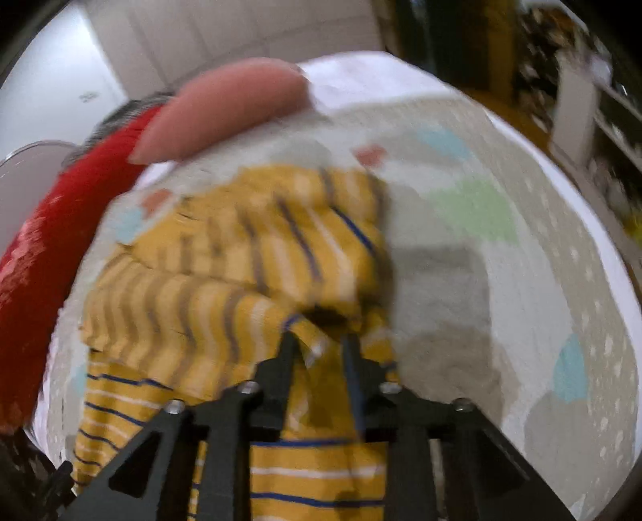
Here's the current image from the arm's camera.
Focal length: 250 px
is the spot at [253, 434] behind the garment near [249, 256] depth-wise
No
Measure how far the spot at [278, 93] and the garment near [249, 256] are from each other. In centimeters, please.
34.5
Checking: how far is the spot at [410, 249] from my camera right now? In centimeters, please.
17.6
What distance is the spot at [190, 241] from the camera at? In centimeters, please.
24.2
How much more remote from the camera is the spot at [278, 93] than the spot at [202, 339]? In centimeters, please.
18.9
